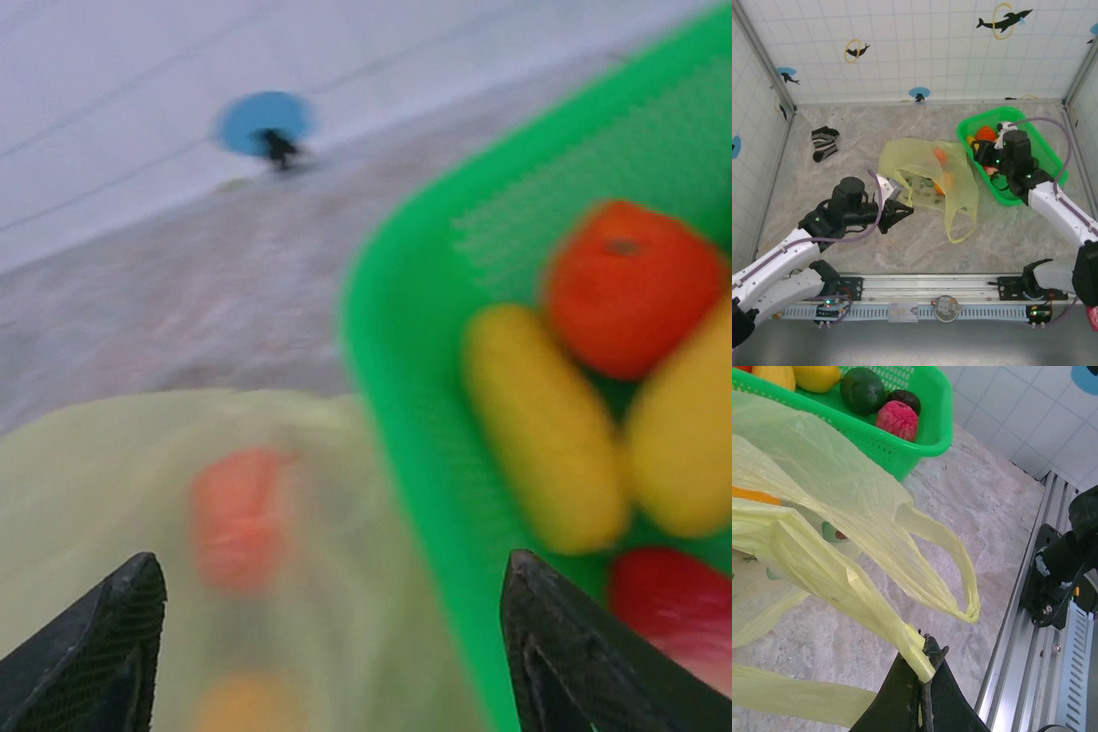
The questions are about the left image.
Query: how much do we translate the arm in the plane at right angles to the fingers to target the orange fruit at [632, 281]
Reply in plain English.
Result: Centering the claw on the orange fruit at [632, 281] means moving it 4.7 inches right and 0.0 inches up.
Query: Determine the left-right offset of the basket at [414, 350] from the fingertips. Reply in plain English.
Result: To be in line with the basket at [414, 350], the fingertips should slide 1.5 inches right.
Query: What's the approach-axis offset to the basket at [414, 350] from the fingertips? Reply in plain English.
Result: Looking down the gripper's axis, the fingertips are behind the basket at [414, 350] by 6.8 inches.
